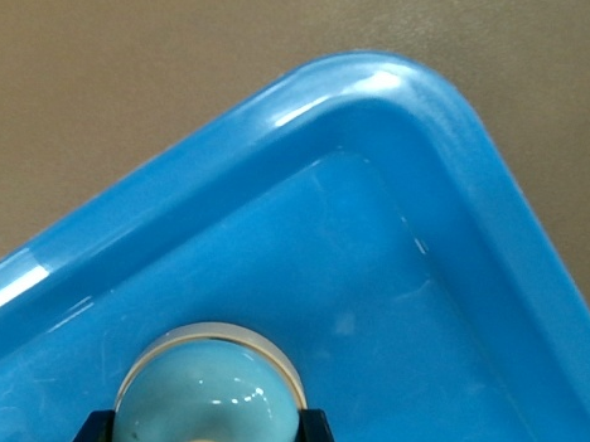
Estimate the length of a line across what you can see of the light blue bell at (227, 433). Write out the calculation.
Real size ≈ 5.2 cm
Edges: (115, 424), (296, 439)
Size in the image = √((296 − 115)² + (439 − 424)²) = 182 px
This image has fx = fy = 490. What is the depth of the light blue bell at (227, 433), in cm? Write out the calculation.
Depth = focal length × real size / size in the image = 490 × 5.2 / 182 = 14.0 cm
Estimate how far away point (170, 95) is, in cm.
16.4
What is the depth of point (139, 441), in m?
0.134
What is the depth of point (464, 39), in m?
0.159
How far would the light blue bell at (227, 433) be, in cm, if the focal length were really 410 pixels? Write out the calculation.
Depth = focal length × real size / size in the image = 410 × 5.2 / 182 = 11.7 cm
